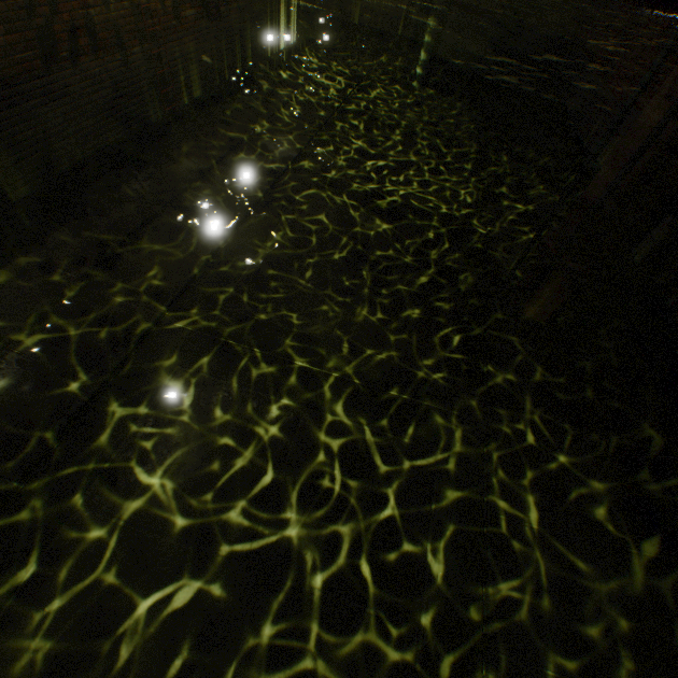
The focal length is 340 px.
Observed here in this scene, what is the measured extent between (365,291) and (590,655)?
5.41 m

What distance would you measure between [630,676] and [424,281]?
18.8 ft

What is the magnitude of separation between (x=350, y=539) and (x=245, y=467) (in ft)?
4.91

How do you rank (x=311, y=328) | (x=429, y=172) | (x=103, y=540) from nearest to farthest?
(x=103, y=540), (x=311, y=328), (x=429, y=172)

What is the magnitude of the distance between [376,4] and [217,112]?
11.8 metres

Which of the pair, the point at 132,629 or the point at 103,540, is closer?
the point at 132,629

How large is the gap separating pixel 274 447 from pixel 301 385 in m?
0.89

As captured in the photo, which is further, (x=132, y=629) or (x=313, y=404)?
(x=313, y=404)

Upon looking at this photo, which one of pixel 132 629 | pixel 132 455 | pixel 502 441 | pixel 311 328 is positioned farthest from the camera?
pixel 311 328

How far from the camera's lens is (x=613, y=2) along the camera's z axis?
10.6 meters

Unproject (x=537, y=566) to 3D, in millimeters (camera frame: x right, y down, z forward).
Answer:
(2166, 2478, 3750)

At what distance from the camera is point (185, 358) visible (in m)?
4.90

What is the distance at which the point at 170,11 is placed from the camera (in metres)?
6.60

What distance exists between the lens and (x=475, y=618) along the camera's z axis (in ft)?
11.5

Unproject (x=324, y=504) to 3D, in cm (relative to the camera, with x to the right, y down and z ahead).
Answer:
(-17, 198, 414)

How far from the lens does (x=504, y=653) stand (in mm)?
3285

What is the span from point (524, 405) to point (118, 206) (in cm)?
734

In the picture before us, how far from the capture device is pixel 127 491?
12.8 feet

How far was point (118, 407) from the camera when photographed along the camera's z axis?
14.2 feet

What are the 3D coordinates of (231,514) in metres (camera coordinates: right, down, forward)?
(-1.22, 2.00, 3.94)

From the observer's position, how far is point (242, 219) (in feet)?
22.6

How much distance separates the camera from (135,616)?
3.32 meters

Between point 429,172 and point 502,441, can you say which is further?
point 429,172
